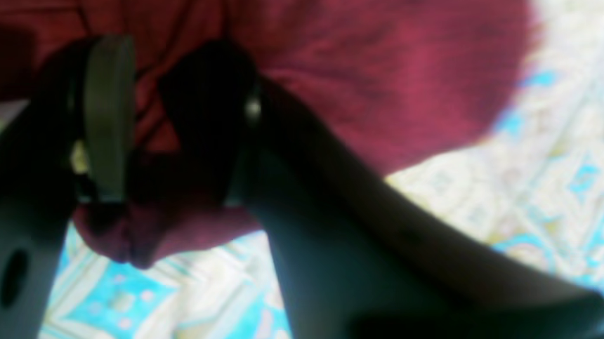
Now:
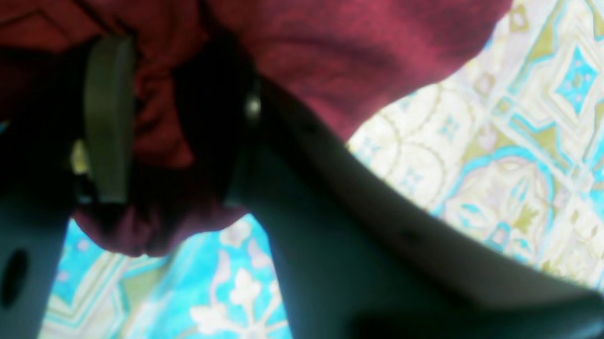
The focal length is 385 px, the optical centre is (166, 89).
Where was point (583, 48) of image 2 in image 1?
[593, 150]
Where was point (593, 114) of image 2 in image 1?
[592, 207]
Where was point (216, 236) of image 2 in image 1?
[262, 296]
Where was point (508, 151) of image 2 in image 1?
[523, 238]
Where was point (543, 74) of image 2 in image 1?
[559, 171]
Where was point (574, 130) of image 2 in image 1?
[576, 220]
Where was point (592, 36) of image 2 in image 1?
[602, 138]
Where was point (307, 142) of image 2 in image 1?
on the gripper
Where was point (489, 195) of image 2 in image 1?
hidden
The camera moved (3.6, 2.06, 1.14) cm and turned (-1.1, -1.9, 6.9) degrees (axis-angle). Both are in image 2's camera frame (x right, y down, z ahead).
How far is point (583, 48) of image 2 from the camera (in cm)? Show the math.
Same point in image 1: (593, 150)
Lens distortion: too large to triangulate
Depth ~ 18.9 cm
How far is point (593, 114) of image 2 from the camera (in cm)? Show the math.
Same point in image 1: (592, 207)
Lens distortion: too large to triangulate
Depth ~ 19.7 cm
